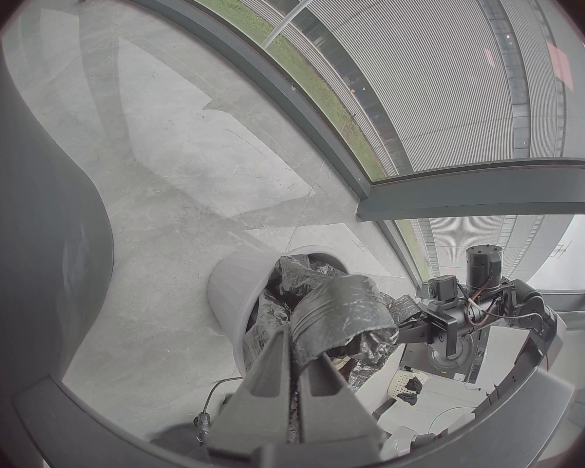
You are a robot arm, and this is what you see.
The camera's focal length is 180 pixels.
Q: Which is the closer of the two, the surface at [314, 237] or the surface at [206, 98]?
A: the surface at [206, 98]
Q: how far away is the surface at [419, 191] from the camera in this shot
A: 55.4 centimeters
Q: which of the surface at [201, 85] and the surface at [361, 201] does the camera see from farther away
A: the surface at [361, 201]
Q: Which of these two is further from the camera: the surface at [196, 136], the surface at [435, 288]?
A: the surface at [196, 136]
